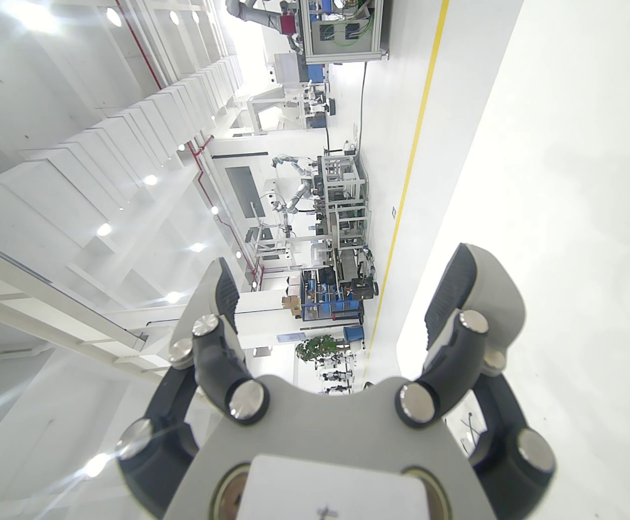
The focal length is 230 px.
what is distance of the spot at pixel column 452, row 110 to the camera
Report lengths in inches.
Looks like 54.4 in.
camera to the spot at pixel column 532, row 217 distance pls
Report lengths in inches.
Roughly 8.2 in from the viewpoint.
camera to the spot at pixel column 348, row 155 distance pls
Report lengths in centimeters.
That's 453.0 cm.
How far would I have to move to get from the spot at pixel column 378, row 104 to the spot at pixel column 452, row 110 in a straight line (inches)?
Somewhere around 73.4 in.
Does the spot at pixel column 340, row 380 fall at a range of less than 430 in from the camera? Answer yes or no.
yes
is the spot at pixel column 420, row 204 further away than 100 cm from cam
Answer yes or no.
yes
